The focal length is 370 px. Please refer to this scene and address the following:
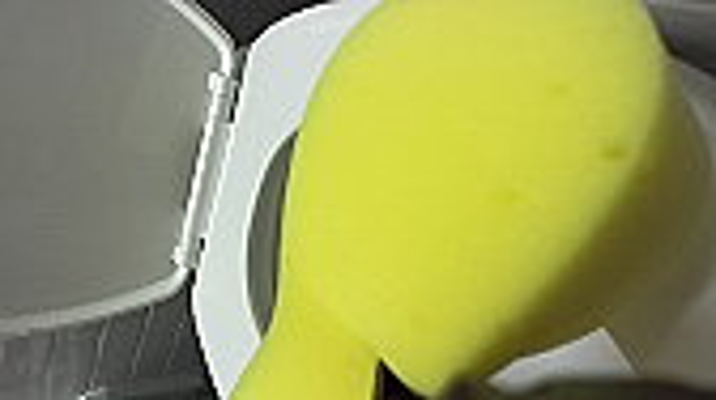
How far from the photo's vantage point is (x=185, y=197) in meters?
0.40

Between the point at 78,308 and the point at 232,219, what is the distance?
7.18 inches

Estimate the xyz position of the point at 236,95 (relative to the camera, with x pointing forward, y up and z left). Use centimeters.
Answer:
(36.9, 10.7, 11.0)

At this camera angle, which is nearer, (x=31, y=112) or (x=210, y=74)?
(x=31, y=112)

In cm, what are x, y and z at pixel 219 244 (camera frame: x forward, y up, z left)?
(38.5, -4.3, 13.3)

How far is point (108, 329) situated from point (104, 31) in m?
0.68

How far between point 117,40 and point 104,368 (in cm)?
78.1

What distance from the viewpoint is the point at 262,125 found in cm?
34.0

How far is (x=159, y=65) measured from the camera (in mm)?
340

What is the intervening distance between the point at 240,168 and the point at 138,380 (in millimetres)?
812

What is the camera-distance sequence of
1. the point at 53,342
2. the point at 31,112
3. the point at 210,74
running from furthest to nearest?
the point at 53,342
the point at 210,74
the point at 31,112

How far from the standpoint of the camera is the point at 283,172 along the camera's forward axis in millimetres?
350

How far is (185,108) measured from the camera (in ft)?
1.20

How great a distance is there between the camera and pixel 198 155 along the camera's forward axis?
0.39m

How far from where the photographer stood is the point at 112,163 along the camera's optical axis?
0.35m

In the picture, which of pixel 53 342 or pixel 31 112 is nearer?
pixel 31 112

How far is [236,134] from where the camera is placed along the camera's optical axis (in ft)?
1.20

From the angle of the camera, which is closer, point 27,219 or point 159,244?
point 27,219

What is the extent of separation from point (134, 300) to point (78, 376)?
573mm

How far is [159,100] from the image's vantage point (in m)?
0.35

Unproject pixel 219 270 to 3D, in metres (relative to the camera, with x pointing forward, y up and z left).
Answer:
(0.384, -0.069, 0.133)

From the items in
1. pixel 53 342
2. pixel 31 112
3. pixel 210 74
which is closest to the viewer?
pixel 31 112

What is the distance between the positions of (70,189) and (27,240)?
0.193 feet
